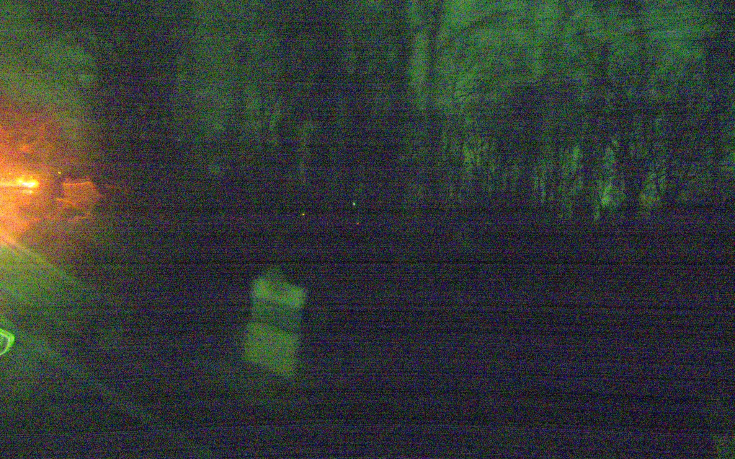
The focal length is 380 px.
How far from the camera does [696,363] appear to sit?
4.69 meters

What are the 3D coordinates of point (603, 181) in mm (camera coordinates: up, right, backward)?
(882, 3686, -5931)

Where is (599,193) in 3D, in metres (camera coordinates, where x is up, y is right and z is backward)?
(0.69, 3.59, -5.89)

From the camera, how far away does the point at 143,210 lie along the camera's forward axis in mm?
11390

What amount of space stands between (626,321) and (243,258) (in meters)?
6.81

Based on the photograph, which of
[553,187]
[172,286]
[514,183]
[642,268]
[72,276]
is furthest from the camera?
[553,187]

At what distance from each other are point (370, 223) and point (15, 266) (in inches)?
278

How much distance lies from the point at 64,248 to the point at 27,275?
5.97 m

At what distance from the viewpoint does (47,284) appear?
642 cm

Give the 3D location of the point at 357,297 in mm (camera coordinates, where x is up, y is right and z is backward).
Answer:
(-1034, -224, -7039)

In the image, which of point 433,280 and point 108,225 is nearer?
point 433,280

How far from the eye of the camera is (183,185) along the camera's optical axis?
10.6m

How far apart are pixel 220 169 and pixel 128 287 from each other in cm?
587

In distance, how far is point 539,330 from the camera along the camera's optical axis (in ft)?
21.3

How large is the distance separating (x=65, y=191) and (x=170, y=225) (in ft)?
54.5

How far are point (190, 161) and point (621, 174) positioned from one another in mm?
10092

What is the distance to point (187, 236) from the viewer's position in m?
10.6

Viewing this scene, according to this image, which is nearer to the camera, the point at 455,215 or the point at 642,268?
the point at 642,268

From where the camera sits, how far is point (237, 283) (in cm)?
830

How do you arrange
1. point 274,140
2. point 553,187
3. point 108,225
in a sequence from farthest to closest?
point 553,187 → point 274,140 → point 108,225

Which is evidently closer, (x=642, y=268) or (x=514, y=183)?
(x=642, y=268)

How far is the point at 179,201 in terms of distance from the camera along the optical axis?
32.7 ft

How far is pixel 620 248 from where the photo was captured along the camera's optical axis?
6771 millimetres
